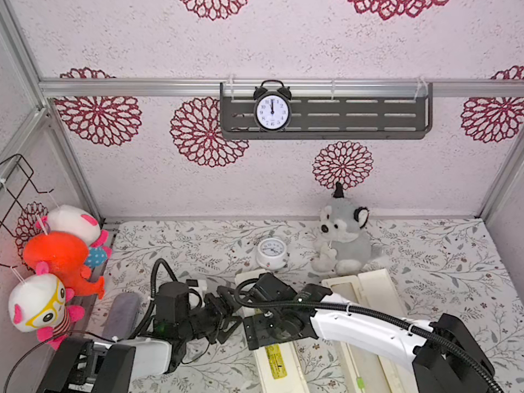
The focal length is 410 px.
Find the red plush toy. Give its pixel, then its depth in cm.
(64, 254), 89.0 cm
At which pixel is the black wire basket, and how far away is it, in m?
(1, 188), 0.794 m
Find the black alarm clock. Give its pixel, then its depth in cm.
(271, 106), 91.1 cm
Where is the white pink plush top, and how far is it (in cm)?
(75, 221), 96.5 cm
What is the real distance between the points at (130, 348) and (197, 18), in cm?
69.6
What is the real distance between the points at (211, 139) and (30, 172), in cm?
43.2
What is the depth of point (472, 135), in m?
1.08
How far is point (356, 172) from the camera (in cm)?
117.7
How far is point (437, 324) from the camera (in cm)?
53.6
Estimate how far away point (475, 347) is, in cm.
53.7
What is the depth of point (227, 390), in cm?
90.4
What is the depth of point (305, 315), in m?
0.64
